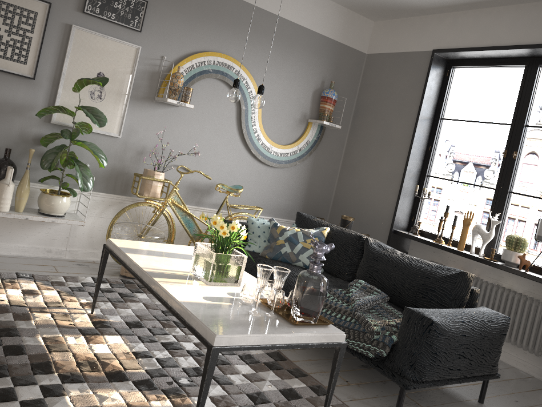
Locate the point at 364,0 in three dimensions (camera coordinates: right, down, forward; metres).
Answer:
(0.95, -2.08, 5.05)

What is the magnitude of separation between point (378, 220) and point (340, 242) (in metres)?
1.30

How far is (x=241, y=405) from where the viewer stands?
2549mm

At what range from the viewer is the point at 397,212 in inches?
200

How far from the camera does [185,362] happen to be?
2860 millimetres

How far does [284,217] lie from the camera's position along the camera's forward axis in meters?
5.53

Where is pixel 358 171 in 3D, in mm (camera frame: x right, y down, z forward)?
(967, -359, 5597)

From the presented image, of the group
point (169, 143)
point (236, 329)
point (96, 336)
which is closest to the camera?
point (236, 329)

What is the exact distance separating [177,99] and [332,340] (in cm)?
288

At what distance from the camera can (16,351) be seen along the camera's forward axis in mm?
2520

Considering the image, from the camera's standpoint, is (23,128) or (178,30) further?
(178,30)

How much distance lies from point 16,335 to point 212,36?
10.0ft

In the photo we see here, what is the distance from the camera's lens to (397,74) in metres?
5.30

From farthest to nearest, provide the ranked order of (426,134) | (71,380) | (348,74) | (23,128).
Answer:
(348,74) → (426,134) → (23,128) → (71,380)

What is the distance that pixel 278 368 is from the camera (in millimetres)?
3073

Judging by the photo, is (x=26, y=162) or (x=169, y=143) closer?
(x=26, y=162)

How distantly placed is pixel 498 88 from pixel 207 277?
40.4 metres

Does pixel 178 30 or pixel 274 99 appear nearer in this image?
pixel 178 30

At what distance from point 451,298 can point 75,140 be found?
2.99 metres

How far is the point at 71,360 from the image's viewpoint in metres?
2.57

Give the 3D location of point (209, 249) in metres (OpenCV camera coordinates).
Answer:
(-0.34, 0.25, 2.84)

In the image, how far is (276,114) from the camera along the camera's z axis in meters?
5.19

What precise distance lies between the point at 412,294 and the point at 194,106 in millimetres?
2547
